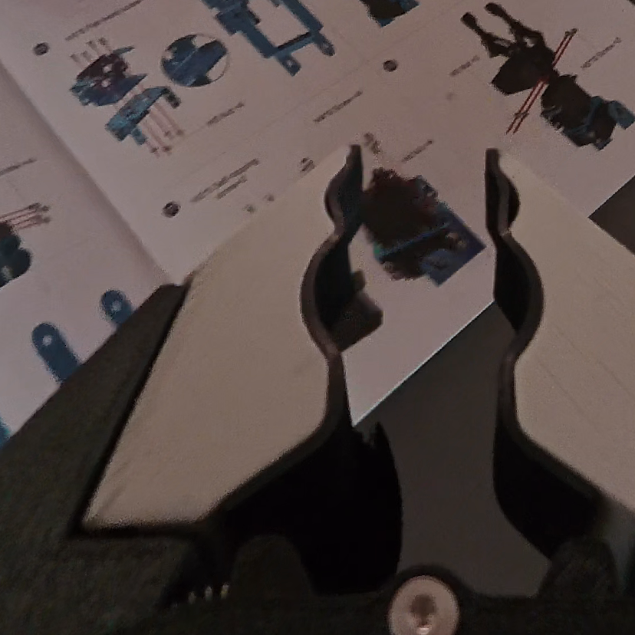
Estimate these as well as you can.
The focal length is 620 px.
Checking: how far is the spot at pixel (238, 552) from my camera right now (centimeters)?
Roughly 7.2 centimeters from the viewpoint.

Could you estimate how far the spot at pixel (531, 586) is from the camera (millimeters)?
That's 182 millimeters.

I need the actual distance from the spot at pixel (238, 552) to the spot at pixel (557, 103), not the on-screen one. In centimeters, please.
~20.2 centimeters

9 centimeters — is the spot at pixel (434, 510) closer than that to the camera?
No.

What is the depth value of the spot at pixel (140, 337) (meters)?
It's 0.092 meters away.

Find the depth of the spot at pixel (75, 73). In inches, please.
Its depth is about 9.2 inches.

